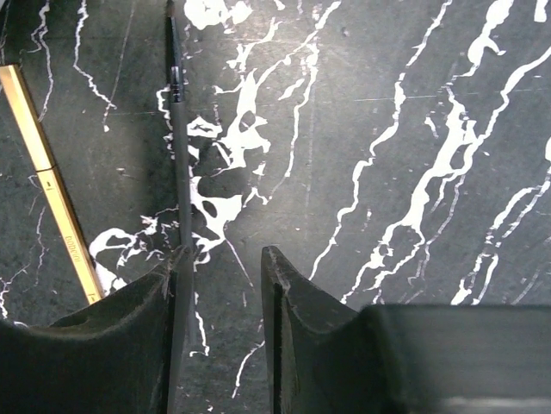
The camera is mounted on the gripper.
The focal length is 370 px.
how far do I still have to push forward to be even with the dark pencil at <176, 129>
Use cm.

4.4

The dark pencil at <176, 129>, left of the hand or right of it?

left

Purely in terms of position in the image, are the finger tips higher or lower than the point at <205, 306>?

higher

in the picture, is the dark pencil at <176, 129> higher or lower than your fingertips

higher

